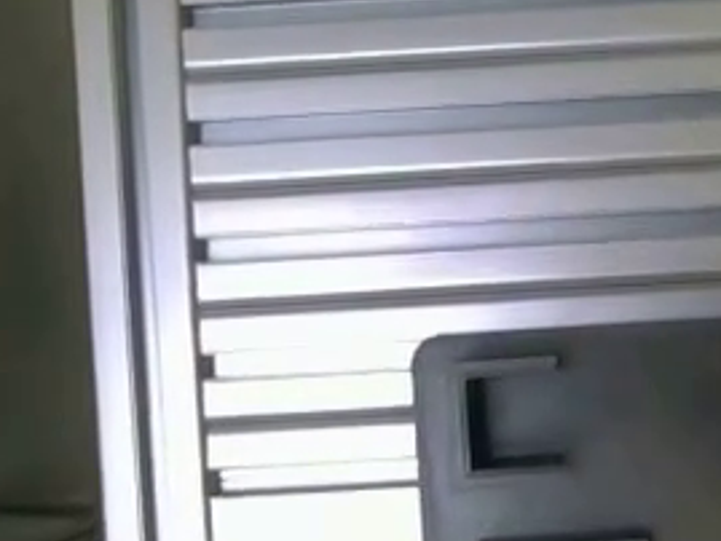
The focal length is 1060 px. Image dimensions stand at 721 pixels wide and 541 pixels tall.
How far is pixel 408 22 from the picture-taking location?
36.3 cm

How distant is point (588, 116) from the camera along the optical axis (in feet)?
1.157

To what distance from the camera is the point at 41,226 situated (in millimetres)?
1224

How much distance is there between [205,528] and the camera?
1.176 feet

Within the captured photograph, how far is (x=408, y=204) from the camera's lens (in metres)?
0.358

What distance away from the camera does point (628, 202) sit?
348 mm

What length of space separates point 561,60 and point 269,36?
98mm

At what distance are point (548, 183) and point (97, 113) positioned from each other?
15.1 cm

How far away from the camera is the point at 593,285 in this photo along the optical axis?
347 mm

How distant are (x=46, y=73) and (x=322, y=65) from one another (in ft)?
3.088

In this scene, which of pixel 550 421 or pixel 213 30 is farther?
pixel 213 30

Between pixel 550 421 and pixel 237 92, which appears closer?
pixel 550 421

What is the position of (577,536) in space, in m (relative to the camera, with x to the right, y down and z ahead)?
(0.071, 0.087, 0.334)

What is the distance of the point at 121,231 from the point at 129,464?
7.8 cm

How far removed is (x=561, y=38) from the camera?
0.356m

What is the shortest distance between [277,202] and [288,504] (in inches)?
3.99

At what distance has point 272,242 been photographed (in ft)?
1.201

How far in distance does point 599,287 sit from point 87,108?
0.180 meters

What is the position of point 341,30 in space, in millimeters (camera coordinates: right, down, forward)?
(-5, -79, 366)

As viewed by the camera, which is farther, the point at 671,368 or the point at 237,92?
the point at 237,92

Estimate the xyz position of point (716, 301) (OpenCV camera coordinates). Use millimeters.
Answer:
(119, 10, 340)
